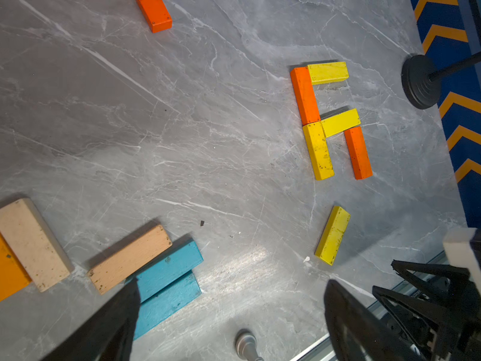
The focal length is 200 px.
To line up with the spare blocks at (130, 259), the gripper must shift left.
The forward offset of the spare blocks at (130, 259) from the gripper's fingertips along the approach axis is 107 millimeters.
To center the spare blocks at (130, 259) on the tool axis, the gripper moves 120 millimeters to the left and 98 millimeters down.
